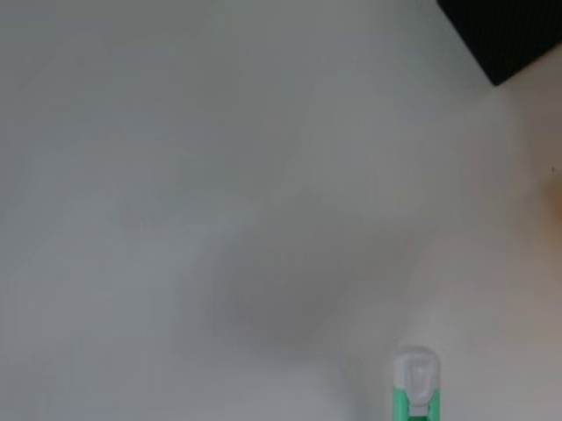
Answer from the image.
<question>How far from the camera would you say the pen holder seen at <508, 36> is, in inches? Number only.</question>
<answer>8.8</answer>
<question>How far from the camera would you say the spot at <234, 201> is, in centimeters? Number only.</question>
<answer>21.9</answer>
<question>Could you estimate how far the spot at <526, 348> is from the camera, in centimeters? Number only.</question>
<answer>22.4</answer>
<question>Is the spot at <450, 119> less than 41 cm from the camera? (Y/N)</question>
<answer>Y.</answer>
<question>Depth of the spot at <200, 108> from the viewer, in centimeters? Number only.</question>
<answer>22.1</answer>
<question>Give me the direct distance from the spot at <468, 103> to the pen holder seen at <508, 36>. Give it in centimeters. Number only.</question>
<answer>3.1</answer>
